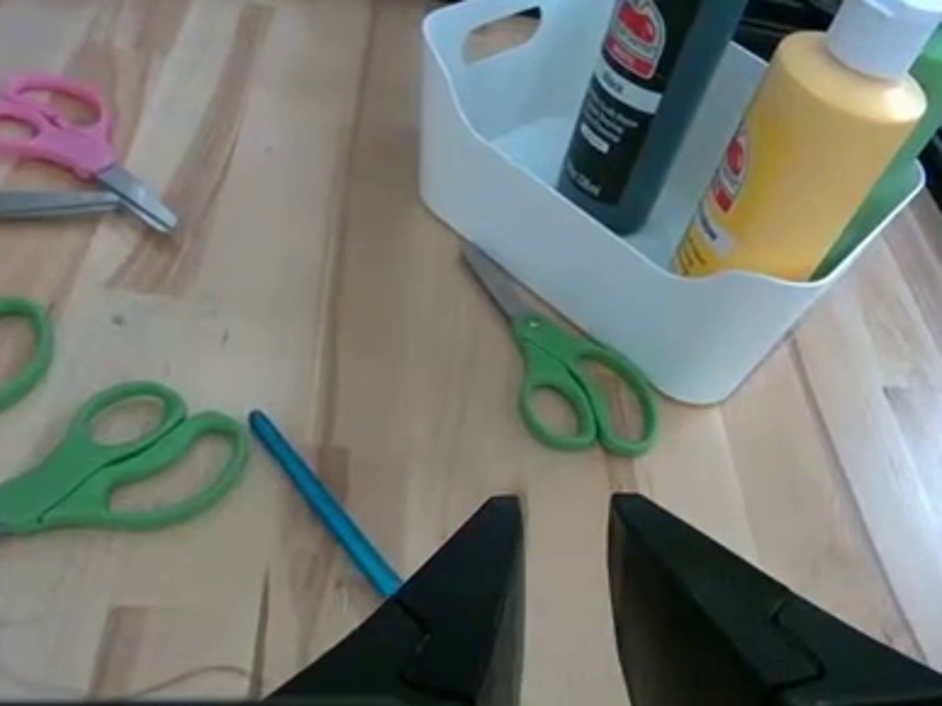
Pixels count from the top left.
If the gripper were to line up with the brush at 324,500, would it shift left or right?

left

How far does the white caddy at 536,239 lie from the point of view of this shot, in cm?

33.3

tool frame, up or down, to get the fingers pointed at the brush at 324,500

down

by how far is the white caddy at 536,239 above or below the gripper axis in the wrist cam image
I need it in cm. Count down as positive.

-0.5

